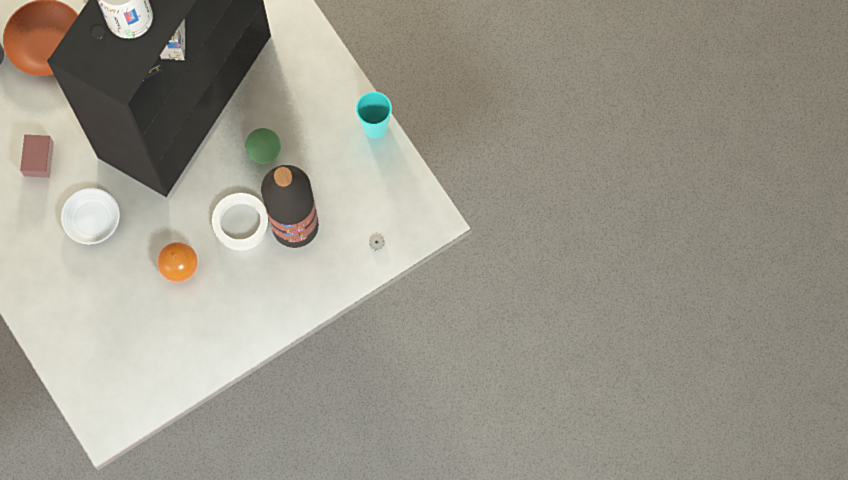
[request] Any idea how wide the cup at pixel (x=374, y=113) is in feet?
[reply] 0.2ft.
[request] Hey, how wide's the roll of tape in feet?
[reply] 0.3ft.
[request] Can you tell how far the bottle is from the camera in feet?
[reply] 11.9ft.
[request] How much is the width of the ball in feet?
[reply] 0.2ft.
[request] I want to know how far the ball at pixel (x=263, y=145) is from the roll of tape at pixel (x=235, y=201). (in feet)
[reply] 0.4ft.
